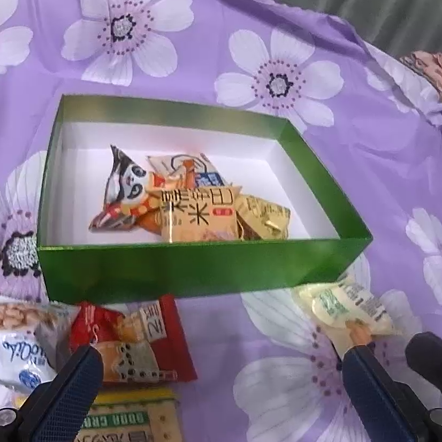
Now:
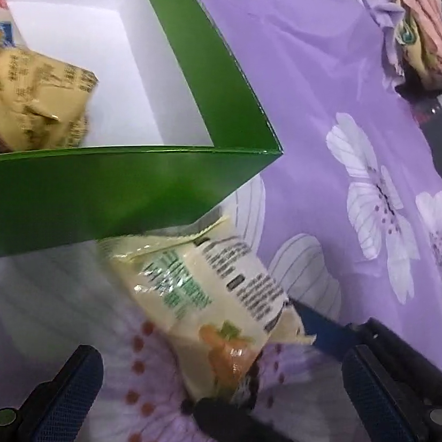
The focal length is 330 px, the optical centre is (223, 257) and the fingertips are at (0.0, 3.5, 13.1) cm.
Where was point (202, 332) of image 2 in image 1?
[346, 323]
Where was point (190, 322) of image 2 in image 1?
[340, 321]
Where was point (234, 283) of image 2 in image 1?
[358, 302]
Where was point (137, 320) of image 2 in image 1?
[313, 324]
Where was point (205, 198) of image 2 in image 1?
[339, 267]
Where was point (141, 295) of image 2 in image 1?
[315, 310]
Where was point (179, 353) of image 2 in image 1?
[334, 341]
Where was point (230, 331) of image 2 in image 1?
[358, 322]
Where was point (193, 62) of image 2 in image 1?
[322, 194]
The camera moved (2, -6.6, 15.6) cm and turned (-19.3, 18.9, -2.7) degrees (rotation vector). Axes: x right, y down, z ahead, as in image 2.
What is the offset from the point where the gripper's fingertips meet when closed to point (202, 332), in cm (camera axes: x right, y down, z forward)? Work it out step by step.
In image 1: (346, 323)
Lens distortion: large, but it has little effect on this depth
Corrected for the turn = (346, 323) rotated by (19.3, -18.9, 2.7) degrees = (230, 212)
Disparity in y = 212 - 332 = -120 px
Pixels from centre = 212 - 257 = -45 px
Depth = (focal length * move down - pixels from centre * move ahead) / disparity = (330 * (-6.6) - (-45) * 15.6) / (-120) = (-2178 - (-702)) / (-120) = -1476 / (-120) = 12.3 cm
Right of the camera = (x - centre x) * depth / focal length = (202 - 223) * 12.3 / 330 = -0.8 cm
Down from the camera = (y - centre y) * depth / focal length = (332 - 257) * 12.3 / 330 = 2.8 cm
From the fingertips = (right, down, depth) - fingertips = (-0.8, 2.8, 12.3) - (0.0, 3.5, 13.1) = (-0.8, -0.7, -0.8) cm
Would closing now pinch that exact spot? yes
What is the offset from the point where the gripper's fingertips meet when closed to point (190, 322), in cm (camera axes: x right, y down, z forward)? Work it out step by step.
In image 1: (340, 321)
Lens distortion: small
Corrected for the turn = (340, 321) rotated by (19.3, -18.9, 2.7) degrees = (225, 210)
Disparity in y = 210 - 322 = -112 px
Pixels from centre = 210 - 257 = -47 px
Depth = (focal length * move down - pixels from centre * move ahead) / disparity = (330 * (-6.6) - (-47) * 15.6) / (-112) = (-2178 - (-733.2)) / (-112) = -1444.8 / (-112) = 12.9 cm
Right of the camera = (x - centre x) * depth / focal length = (190 - 223) * 12.9 / 330 = -1.3 cm
Down from the camera = (y - centre y) * depth / focal length = (322 - 257) * 12.9 / 330 = 2.5 cm
From the fingertips = (right, down, depth) - fingertips = (-1.3, 2.5, 12.9) - (0.0, 3.5, 13.1) = (-1.3, -1.0, -0.2) cm
Would closing now pinch that exact spot? yes
